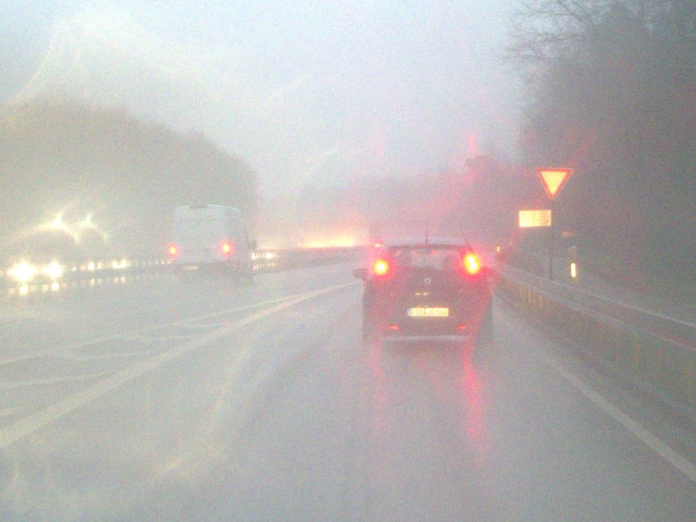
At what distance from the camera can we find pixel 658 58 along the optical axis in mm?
47570

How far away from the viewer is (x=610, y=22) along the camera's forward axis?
4767 cm

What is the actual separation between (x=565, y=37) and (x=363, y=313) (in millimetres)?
21924

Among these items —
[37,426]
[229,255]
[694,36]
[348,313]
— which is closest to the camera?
[37,426]

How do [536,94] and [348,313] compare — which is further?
[536,94]

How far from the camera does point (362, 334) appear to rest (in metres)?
27.0

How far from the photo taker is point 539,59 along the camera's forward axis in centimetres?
4792

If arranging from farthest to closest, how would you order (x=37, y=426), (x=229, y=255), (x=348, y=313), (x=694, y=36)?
(x=229, y=255), (x=694, y=36), (x=348, y=313), (x=37, y=426)

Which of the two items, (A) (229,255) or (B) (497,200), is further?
(A) (229,255)

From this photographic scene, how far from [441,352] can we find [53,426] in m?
9.82

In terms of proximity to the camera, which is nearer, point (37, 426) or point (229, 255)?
point (37, 426)

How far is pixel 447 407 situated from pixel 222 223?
1832 inches

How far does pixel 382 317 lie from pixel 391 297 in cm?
27

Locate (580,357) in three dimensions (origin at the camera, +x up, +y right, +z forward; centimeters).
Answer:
(-207, 504, 4794)

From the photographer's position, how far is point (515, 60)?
47903mm

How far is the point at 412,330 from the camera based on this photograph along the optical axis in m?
27.0

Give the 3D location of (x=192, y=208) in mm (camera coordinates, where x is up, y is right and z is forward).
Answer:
(1701, -5103, 73025)

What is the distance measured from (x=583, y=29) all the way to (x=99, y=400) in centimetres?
2906

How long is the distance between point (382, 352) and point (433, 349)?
24.7 inches

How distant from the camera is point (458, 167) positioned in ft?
157

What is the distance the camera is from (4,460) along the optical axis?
1545 centimetres

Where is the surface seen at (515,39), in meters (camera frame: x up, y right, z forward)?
(4.76, 3.63, 47.79)

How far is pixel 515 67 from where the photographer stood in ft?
157
